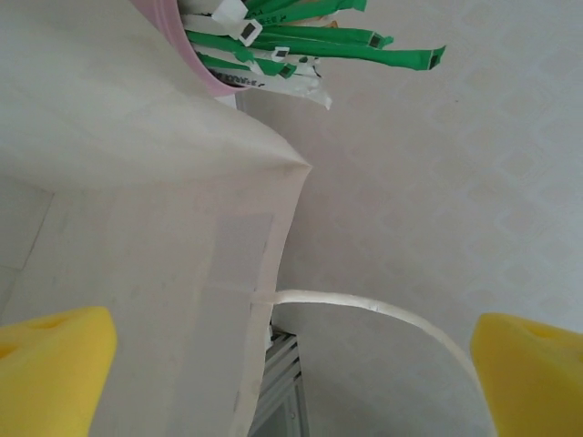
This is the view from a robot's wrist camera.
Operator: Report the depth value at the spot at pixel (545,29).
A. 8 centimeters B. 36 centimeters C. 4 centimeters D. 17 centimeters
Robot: B.
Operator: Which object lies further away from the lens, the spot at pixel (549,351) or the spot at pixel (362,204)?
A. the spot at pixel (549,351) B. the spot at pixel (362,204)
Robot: B.
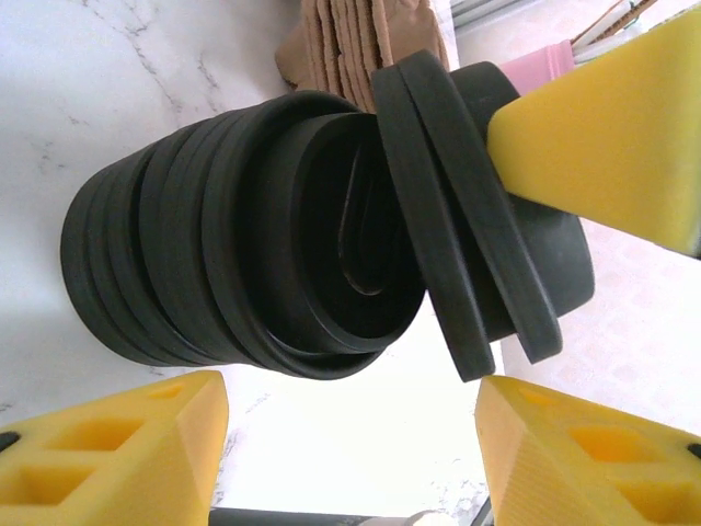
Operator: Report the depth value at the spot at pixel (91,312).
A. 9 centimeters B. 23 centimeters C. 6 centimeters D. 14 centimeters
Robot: D.
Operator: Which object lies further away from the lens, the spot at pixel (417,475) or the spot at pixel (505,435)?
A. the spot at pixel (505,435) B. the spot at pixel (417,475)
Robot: B.
